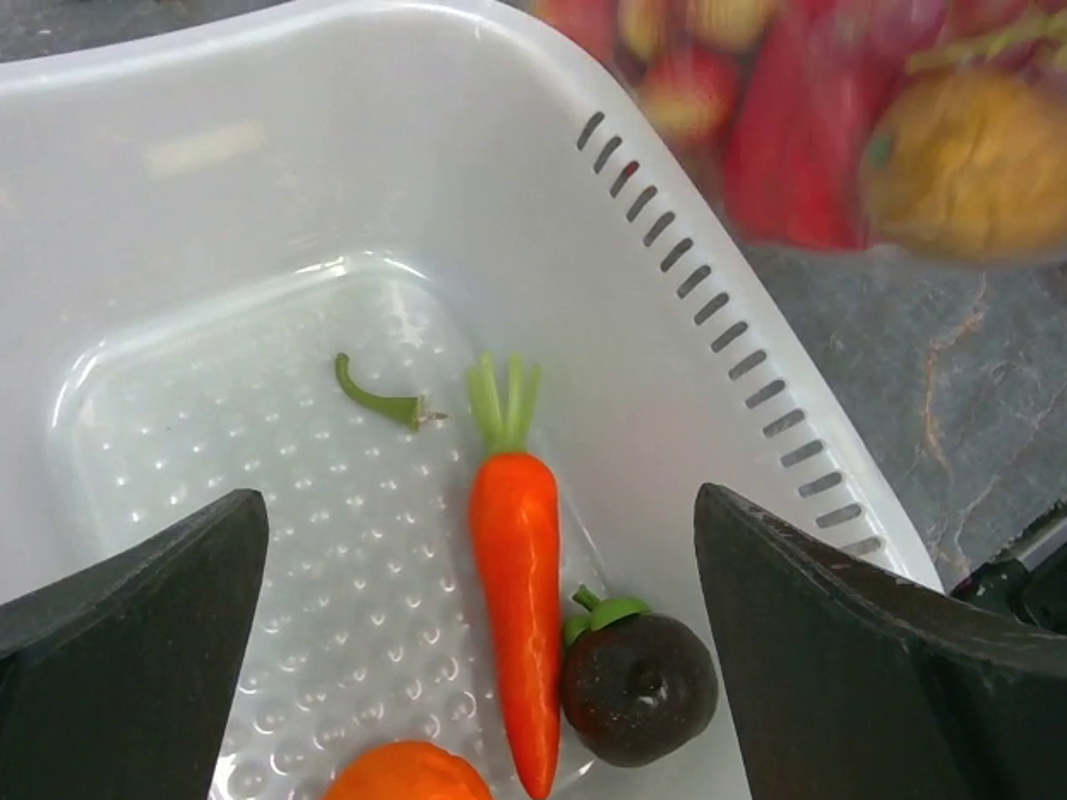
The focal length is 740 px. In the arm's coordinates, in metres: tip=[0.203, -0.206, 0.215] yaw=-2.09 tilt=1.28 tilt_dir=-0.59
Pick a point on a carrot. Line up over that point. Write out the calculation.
Carrot: pixel (514, 489)
Going straight down, the gripper lands at: (388, 621)
Offset right in the picture ≈ 0.049 m
Offset up in the picture ≈ 0.052 m
Picture right, in the arm's axes = (cos(yaw), sin(yaw)) = (cos(-2.09), sin(-2.09)) = (-0.496, -0.868)
Picture up, in the arm's axes = (-sin(yaw), cos(yaw)) = (0.868, -0.496)
Move = offset right × picture right + offset up × picture up = 0.049 × (-0.496, -0.868) + 0.052 × (0.868, -0.496) = (0.021, -0.068) m
Target = tip + move = (0.203, -0.206) + (0.021, -0.068) = (0.224, -0.274) m
Distance to move = √(0.021² + (-0.068)²) = 0.071 m
Lined up before the move (within 0.02 m)? 0.071 ≥ 0.02, so no
